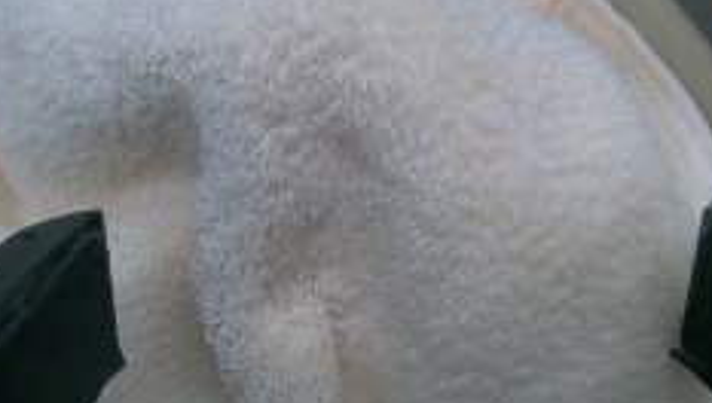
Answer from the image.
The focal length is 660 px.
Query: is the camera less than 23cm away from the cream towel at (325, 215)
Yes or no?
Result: Yes.
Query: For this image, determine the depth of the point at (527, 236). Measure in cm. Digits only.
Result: 9.5
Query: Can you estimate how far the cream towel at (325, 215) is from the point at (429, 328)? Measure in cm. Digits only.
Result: 2.2
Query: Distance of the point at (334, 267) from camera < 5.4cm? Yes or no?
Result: No.
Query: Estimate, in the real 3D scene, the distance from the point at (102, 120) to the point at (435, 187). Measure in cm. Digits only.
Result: 5.6
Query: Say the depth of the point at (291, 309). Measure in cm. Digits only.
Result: 10.1
